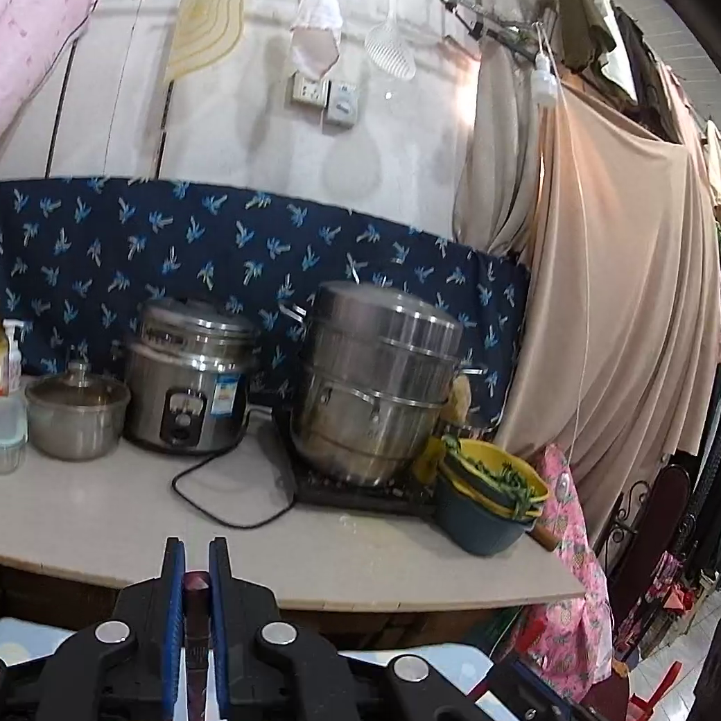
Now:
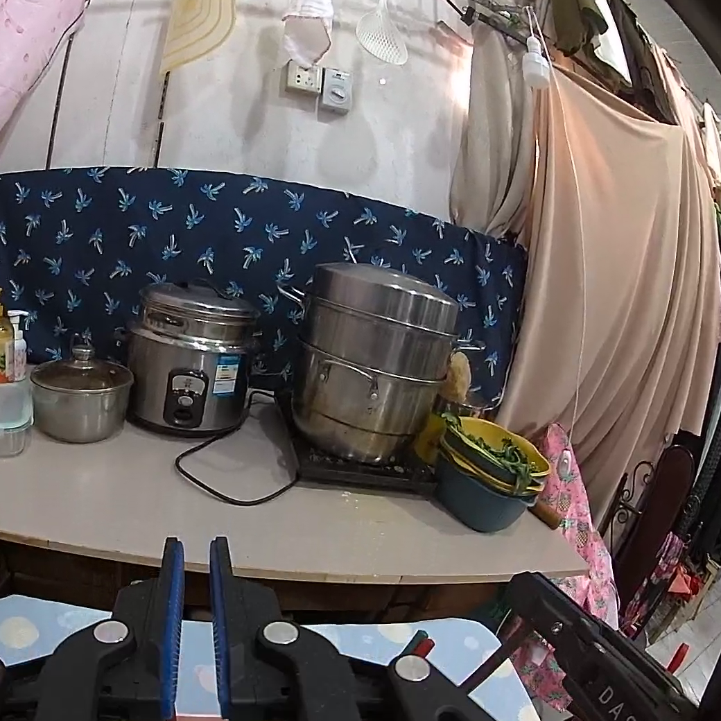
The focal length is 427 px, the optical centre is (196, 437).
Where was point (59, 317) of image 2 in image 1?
[55, 328]
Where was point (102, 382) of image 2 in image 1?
[98, 398]
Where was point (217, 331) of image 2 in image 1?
[216, 350]
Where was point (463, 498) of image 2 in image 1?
[461, 521]
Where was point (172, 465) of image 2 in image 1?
[168, 486]
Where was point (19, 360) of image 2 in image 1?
[13, 373]
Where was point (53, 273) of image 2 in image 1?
[50, 284]
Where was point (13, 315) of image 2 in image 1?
[8, 325]
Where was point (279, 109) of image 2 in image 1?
[284, 121]
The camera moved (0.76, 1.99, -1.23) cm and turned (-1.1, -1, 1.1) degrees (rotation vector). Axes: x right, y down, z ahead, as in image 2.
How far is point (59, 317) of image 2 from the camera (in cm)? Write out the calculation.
In image 1: (55, 328)
Lens distortion: too large to triangulate
Depth ≈ 101.2 cm
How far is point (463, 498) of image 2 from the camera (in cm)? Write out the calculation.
In image 1: (461, 521)
Lens distortion: too large to triangulate
Depth ≈ 63.1 cm
